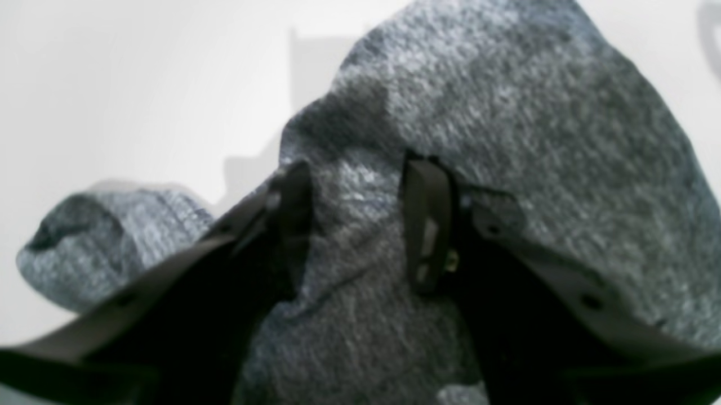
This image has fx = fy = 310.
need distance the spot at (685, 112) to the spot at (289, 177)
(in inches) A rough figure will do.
It comes to 5 inches.

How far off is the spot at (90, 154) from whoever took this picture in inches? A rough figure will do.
I'd say 6 inches.

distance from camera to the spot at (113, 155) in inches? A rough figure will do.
Roughly 6 inches from the viewpoint.

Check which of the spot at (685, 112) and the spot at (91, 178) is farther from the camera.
The spot at (91, 178).

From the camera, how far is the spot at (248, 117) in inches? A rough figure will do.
I'd estimate 5 inches.

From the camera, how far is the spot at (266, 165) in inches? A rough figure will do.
Maybe 5 inches.

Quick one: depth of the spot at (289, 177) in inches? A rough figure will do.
Somewhere near 4 inches.

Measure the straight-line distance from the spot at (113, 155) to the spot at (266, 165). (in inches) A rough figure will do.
~3 inches

